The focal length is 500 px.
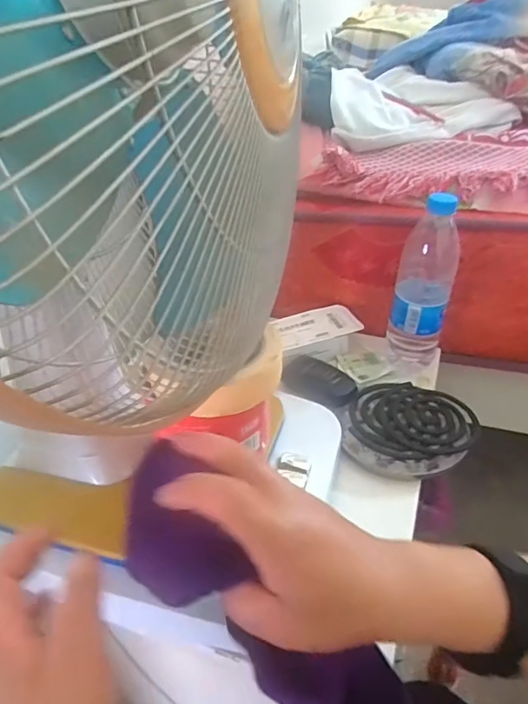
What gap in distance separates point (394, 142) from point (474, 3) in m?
0.388

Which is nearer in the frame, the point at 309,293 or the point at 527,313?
the point at 527,313

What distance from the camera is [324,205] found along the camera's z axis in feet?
2.270

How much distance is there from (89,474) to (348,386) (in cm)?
29.7

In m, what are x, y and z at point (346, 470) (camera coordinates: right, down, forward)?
(0.087, 0.124, 0.524)

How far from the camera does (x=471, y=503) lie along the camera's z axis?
1229mm

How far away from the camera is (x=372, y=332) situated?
716 millimetres

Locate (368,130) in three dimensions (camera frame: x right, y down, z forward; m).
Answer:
(0.151, -0.318, 0.722)

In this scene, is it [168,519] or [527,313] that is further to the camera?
[527,313]

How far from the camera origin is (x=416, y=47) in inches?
35.51

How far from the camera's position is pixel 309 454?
487mm

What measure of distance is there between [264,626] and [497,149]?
2.256 ft

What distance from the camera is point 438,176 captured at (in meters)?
0.659

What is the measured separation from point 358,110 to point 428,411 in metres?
0.451

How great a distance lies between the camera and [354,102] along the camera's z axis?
732 millimetres

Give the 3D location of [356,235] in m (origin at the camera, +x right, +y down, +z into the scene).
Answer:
(0.124, -0.157, 0.672)

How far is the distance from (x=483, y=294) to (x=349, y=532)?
46.0 cm

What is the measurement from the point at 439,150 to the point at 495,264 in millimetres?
193

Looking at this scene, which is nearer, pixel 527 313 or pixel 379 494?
pixel 379 494

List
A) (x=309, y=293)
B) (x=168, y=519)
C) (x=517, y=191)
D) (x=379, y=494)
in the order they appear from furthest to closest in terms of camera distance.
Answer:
(x=309, y=293), (x=517, y=191), (x=379, y=494), (x=168, y=519)

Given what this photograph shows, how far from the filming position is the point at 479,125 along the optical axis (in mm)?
756

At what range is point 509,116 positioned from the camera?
0.788m

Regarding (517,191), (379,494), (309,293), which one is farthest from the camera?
(309,293)
